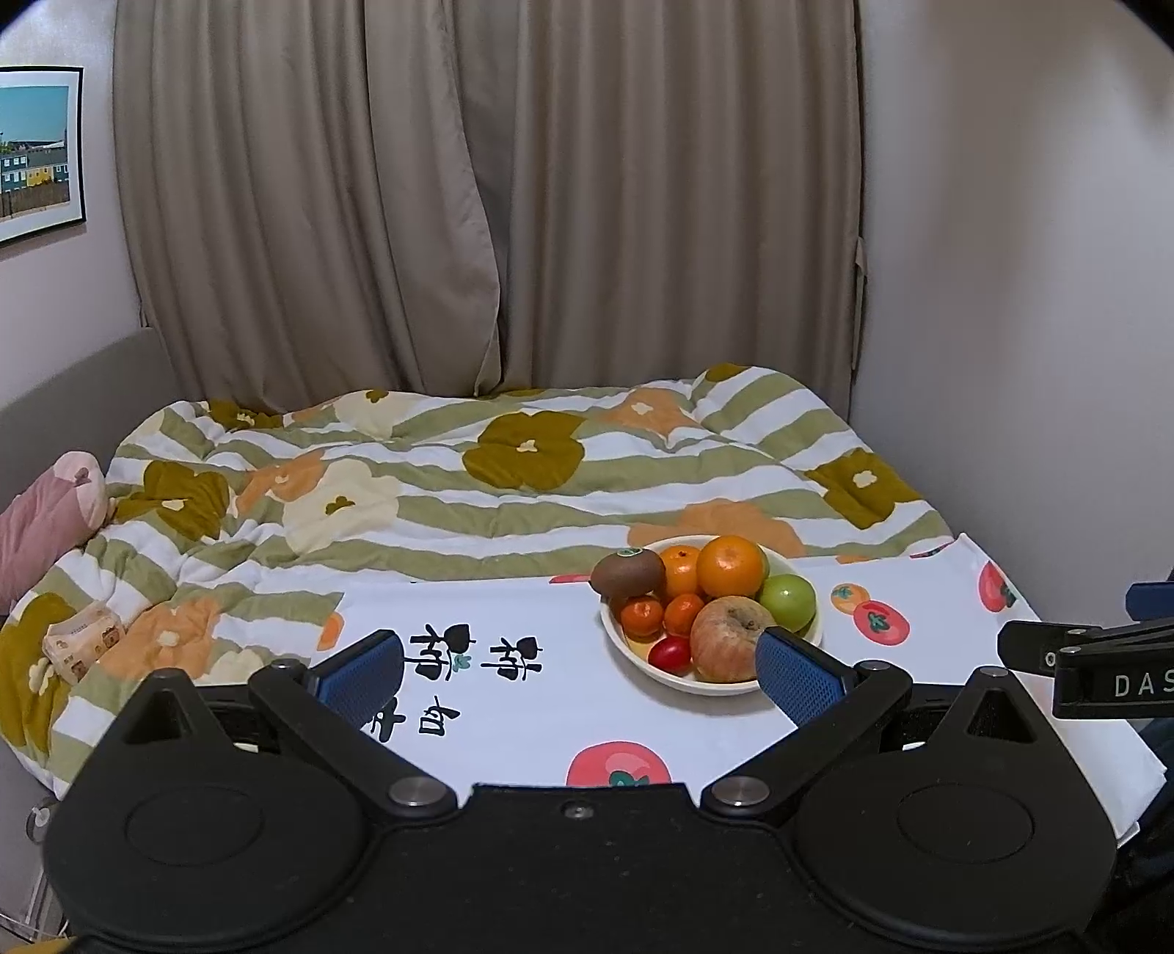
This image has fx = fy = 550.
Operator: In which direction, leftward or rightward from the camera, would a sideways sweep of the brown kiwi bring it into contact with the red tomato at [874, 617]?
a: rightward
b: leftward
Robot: a
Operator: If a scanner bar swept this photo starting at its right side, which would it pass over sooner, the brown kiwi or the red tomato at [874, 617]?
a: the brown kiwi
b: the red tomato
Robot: b
